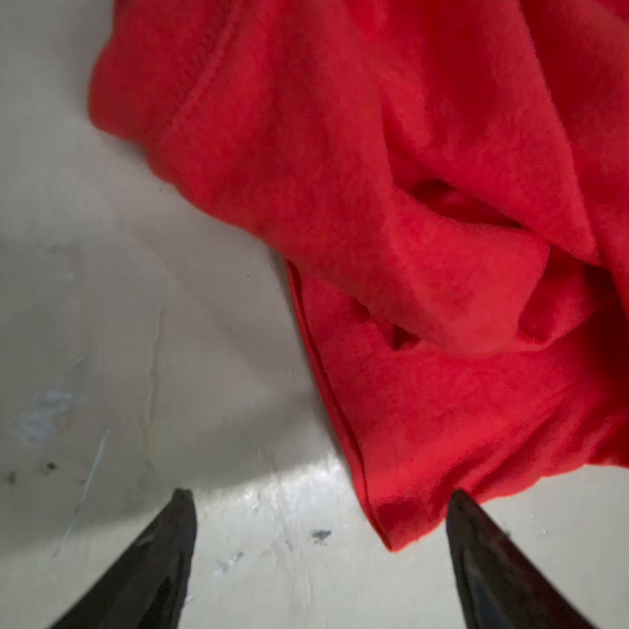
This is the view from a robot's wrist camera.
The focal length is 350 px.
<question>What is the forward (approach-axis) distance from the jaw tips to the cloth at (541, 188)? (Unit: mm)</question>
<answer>35 millimetres from the fingertips.</answer>
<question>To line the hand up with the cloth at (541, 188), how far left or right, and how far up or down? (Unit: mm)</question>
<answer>Approximately 61 millimetres right and 71 millimetres up.</answer>
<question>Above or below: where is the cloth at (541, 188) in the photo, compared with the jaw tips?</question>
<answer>The cloth at (541, 188) appears above the jaw tips in the photo.</answer>
